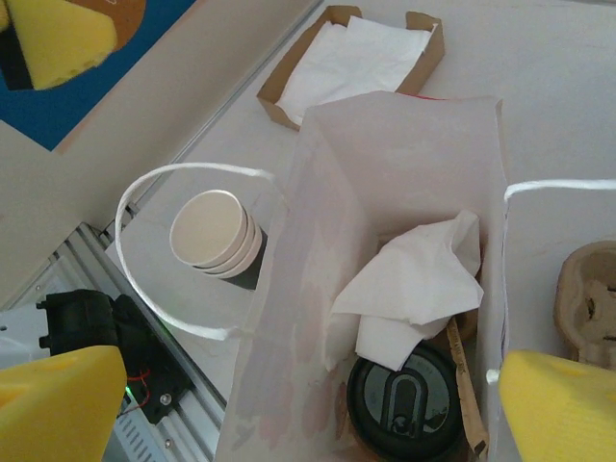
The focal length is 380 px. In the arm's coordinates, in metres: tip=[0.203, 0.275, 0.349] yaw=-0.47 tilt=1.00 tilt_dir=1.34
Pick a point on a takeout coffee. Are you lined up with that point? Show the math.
Takeout coffee: at (409, 399)
Where the gripper would land, going straight down: (410, 408)
Gap right in the image ≈ 0.000 m
Gap up in the image ≈ 0.005 m
Image right, in the arm's axes = (cos(yaw), sin(yaw)) = (cos(-0.47), sin(-0.47)) = (0.892, -0.453)
Image up, in the arm's axes = (-sin(yaw), cos(yaw)) = (0.453, 0.892)
Move = gap right · image right + gap up · image up = 0.000 · (0.892, -0.453) + 0.005 · (0.453, 0.892) = (0.002, 0.004) m
New position = tip + move = (0.203, 0.275) + (0.002, 0.004) = (0.205, 0.279) m
Distance to move = √(0.002² + 0.004²) = 0.004 m
Lined up (within 0.02 m)? 0.004 < 0.02, so yes
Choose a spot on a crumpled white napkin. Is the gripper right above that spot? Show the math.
Crumpled white napkin: at (416, 289)
Where the gripper would land, going straight down: (410, 408)
Gap right in the image ≈ 0.014 m
Gap up in the image ≈ 0.090 m
Image right, in the arm's axes = (cos(yaw), sin(yaw)) = (cos(-0.47), sin(-0.47)) = (0.892, -0.453)
Image up, in the arm's axes = (-sin(yaw), cos(yaw)) = (0.453, 0.892)
Move = gap right · image right + gap up · image up = 0.014 · (0.892, -0.453) + 0.090 · (0.453, 0.892) = (0.053, 0.074) m
New position = tip + move = (0.203, 0.275) + (0.053, 0.074) = (0.256, 0.349) m
Distance to move = √(0.053² + 0.074²) = 0.091 m
Lined up (within 0.02 m)? 0.091 ≥ 0.02, so no
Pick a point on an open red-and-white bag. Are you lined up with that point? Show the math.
Open red-and-white bag: at (385, 164)
Where the gripper would land, going straight down: (410, 408)
Gap right in the image ≈ 0.009 m (as if seen from straight overhead; perspective puts the point's pixel left of the landing spot)
Gap up in the image ≈ 0.159 m
Image right, in the arm's axes = (cos(yaw), sin(yaw)) = (cos(-0.47), sin(-0.47)) = (0.892, -0.453)
Image up, in the arm's axes = (-sin(yaw), cos(yaw)) = (0.453, 0.892)
Move = gap right · image right + gap up · image up = 0.009 · (0.892, -0.453) + 0.159 · (0.453, 0.892) = (0.080, 0.138) m
New position = tip + move = (0.203, 0.275) + (0.080, 0.138) = (0.283, 0.413) m
Distance to move = √(0.080² + 0.138²) = 0.160 m
Lined up (within 0.02 m)? 0.160 ≥ 0.02, so no
